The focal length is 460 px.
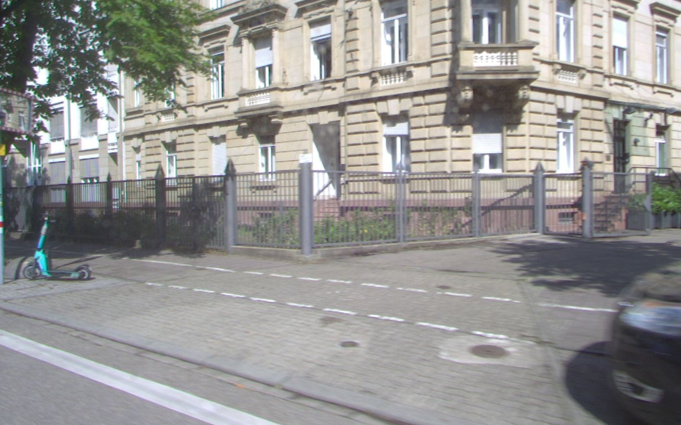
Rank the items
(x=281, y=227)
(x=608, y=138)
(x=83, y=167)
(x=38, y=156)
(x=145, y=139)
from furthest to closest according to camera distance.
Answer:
1. (x=38, y=156)
2. (x=83, y=167)
3. (x=145, y=139)
4. (x=608, y=138)
5. (x=281, y=227)

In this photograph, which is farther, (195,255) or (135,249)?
(135,249)

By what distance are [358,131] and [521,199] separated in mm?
5993

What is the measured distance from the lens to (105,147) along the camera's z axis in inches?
1040

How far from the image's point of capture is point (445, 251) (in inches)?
436

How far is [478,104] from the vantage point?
46.5 ft

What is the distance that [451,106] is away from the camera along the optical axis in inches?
563

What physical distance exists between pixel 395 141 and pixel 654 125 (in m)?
10.7

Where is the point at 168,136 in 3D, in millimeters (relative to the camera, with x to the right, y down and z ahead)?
(-8322, -3549, 22733)

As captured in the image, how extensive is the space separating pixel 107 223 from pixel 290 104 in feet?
25.5

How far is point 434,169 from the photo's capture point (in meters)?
14.6

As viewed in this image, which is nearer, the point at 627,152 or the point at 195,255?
the point at 195,255

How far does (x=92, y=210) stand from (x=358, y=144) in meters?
9.36

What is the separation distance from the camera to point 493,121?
1442 centimetres

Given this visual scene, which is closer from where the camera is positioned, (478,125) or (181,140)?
(478,125)

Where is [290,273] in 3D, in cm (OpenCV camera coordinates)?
(-95, 113, 887)

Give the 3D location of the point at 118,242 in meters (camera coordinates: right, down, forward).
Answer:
(-6.89, 0.90, 14.72)

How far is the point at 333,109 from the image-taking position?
17.1 meters

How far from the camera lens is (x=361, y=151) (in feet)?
53.3

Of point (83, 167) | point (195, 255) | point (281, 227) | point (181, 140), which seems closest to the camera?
point (195, 255)

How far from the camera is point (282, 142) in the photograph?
18683mm

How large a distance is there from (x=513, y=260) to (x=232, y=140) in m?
14.5

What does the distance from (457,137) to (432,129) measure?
0.87 m
